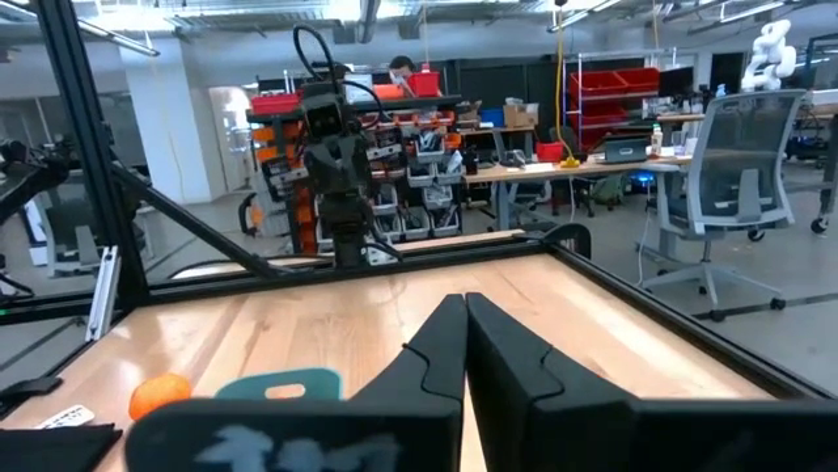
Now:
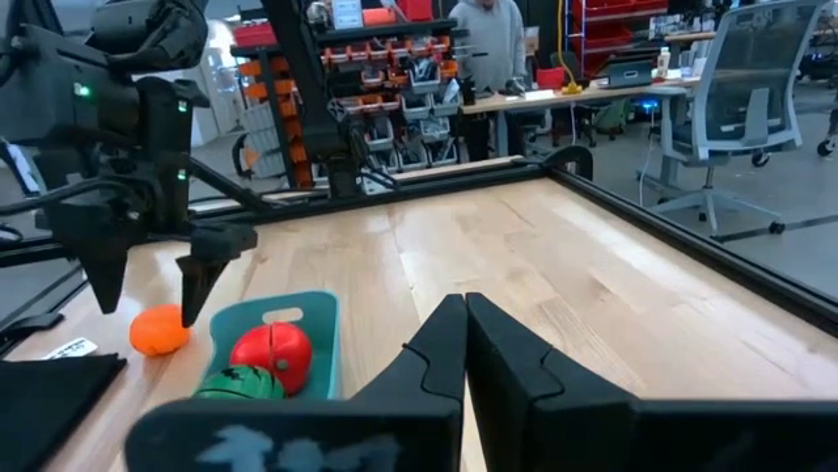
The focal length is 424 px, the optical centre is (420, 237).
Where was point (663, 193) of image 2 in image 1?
[662, 265]
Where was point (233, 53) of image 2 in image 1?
[249, 119]
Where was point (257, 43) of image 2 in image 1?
[272, 112]
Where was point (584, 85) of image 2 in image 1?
[582, 160]
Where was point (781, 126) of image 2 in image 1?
[772, 205]
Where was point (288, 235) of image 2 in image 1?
[291, 303]
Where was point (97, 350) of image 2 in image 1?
[94, 420]
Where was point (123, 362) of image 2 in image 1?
[119, 433]
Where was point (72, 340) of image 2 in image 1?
[70, 407]
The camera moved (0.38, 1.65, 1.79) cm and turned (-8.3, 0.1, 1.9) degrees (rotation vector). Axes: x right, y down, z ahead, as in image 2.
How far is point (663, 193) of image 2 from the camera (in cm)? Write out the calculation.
In image 1: (662, 265)
Lens distortion: small
Without the rotation = (662, 265) rotated by (8.3, -0.1, -1.9) degrees = (661, 195)
Disparity in x = 661 - 663 = -2 px, too small to triangulate
Estimated depth: about 258.7 cm
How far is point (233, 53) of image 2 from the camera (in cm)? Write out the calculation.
In image 1: (249, 119)
Lens distortion: small
Without the rotation = (249, 119) rotated by (8.3, -0.1, -1.9) degrees = (234, 56)
Disparity in y = 56 - 53 = 3 px, too small to triangulate
Estimated depth: about 233.1 cm
